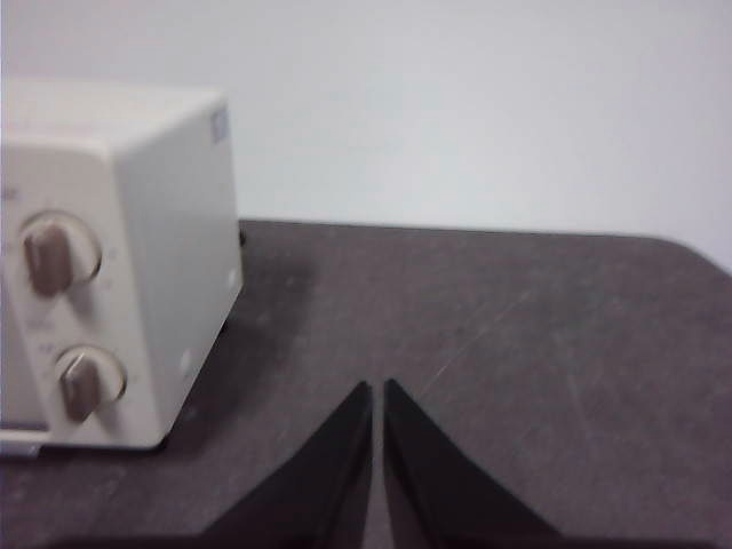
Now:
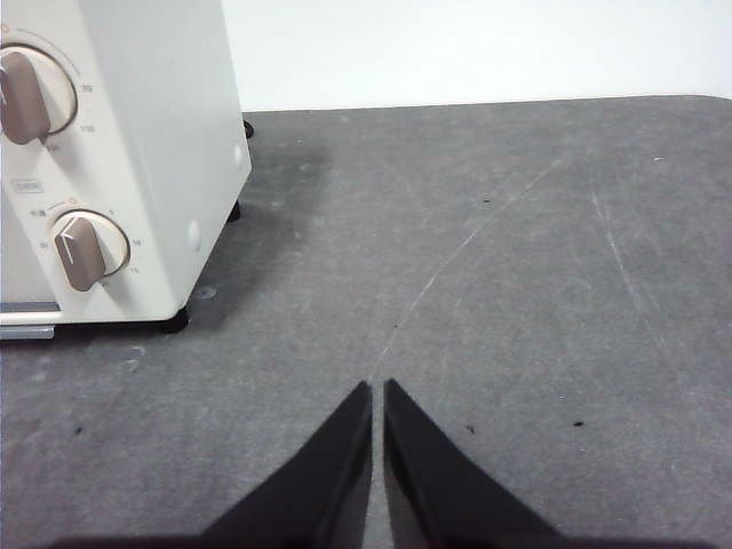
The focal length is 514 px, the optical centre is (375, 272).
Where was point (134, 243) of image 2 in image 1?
[131, 378]
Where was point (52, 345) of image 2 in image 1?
[32, 462]
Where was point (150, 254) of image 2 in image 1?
[144, 388]
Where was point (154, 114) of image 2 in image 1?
[167, 263]
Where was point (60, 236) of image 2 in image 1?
[66, 373]
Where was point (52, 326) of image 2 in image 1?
[37, 446]
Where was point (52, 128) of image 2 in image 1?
[73, 281]
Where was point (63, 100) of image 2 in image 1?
[88, 258]
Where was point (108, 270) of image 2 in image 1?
[103, 401]
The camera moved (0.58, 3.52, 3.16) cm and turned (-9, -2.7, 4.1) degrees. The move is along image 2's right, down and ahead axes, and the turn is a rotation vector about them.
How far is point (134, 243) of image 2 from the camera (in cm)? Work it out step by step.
Match in image 1: (131, 378)
Lens distortion: small
Without the rotation = (131, 378) rotated by (9, 2.7, -4.1) degrees = (170, 310)
Shift in y = 310 − 243 = 67 px
Pixels from centre = 310 − 272 = 38 px
Depth = (focal length × move down − pixels from centre × move ahead) / shift = (514 × 3.52 − 38 × 3.16) / 67 = (1809.28 − 120.08) / 67 = 1689.2 / 67 = 25.2 cm
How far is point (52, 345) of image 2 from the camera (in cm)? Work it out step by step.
Match in image 1: (32, 462)
Lens distortion: small
Without the rotation = (32, 462) rotated by (9, 2.7, -4.1) degrees = (91, 392)
Shift in y = 392 − 345 = 47 px
Pixels from centre = 392 − 272 = 120 px
Depth = (focal length × move down − pixels from centre × move ahead) / shift = (514 × 3.52 − 120 × 3.16) / 47 = (1809.28 − 379.2) / 47 = 1430.08 / 47 = 30.4 cm
